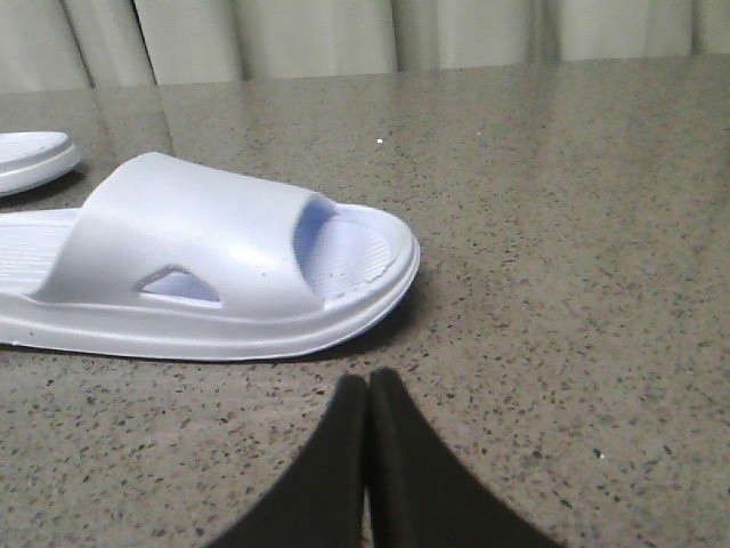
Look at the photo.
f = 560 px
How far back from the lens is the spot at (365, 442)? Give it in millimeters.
roughly 88 mm
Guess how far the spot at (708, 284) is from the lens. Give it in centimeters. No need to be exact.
roughly 24 cm
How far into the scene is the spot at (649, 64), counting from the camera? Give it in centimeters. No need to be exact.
roughly 54 cm
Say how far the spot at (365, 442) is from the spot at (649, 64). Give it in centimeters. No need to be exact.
roughly 57 cm
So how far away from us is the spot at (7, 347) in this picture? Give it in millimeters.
roughly 237 mm
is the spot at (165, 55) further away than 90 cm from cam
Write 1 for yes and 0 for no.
0
